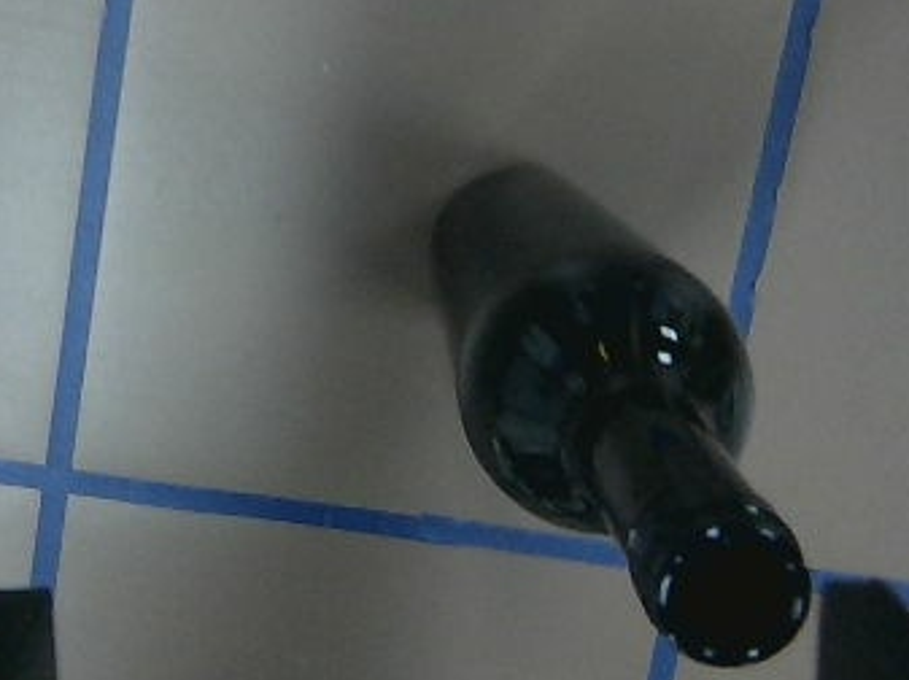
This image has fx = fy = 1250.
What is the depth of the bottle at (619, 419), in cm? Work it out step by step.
Physical size: about 6.8 cm
Edge pixels: (534, 515), (722, 305)
Size in the image = sqrt((722 - 534)^2 + (515 - 305)^2) = 282 px
Depth = focal length * physical size / size in the image = 1250 * 6.8 / 282 = 30.1 cm
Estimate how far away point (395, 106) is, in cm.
45.0
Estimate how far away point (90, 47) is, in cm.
44.6
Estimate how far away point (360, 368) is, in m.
0.465
